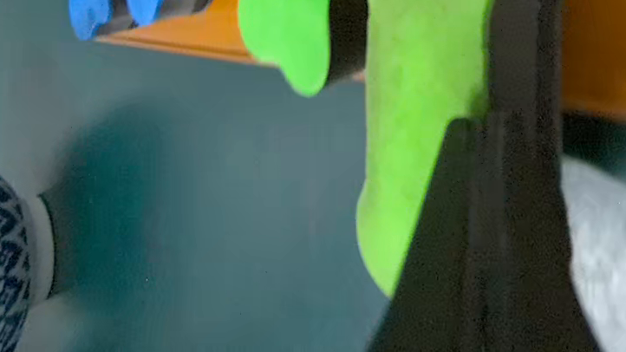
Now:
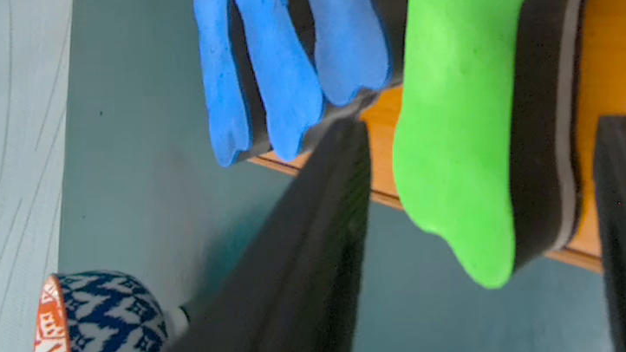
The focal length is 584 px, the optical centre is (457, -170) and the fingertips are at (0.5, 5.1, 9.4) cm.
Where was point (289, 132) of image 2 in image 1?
[147, 0]
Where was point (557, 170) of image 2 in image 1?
[366, 8]
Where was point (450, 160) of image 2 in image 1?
[284, 0]
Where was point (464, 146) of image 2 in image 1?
out of view
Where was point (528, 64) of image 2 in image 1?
out of view
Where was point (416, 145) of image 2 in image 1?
out of view
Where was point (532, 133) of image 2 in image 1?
out of view
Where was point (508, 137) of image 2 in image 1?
out of view
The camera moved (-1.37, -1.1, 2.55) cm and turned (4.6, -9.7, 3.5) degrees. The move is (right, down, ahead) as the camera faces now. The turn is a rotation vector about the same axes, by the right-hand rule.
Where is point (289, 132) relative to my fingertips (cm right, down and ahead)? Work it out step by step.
Match in image 1: (147, 0)
Lens distortion: small, but non-square pixels can throw off triangulation
Estimated depth ≈ 16.7 cm
Right of the camera ≈ -4.8 cm
Down from the camera ≈ 8.1 cm
Offset = (right, down, depth) - fingertips = (-4.8, 8.1, 16.7) - (0.5, 5.1, 9.4) = (-5.3, 3.0, 7.3) cm
Between the fingers? no
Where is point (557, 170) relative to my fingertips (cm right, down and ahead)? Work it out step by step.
Match in image 1: (366, 8)
Lens distortion: small
Without the rotation = (366, 8) rotated by (-4.6, 9.7, -3.5) degrees = (477, 61)
Parallax in y = 61 - 170 = -109 px
Pixels from centre = 61 - (-170) = 231 px
Depth = (focal length × move down - pixels from centre × move ahead) / parallax = (584 × (-1.1) - 231 × 2.55) / (-109) = (-642.4 - 589.05) / (-109) = -1231.45 / (-109) = 11.3 cm
Right of the camera ≈ 1.9 cm
Down from the camera ≈ 6.1 cm
Offset = (right, down, depth) - fingertips = (1.9, 6.1, 11.3) - (0.5, 5.1, 9.4) = (1.4, 1.0, 1.9) cm
Between the fingers? maybe
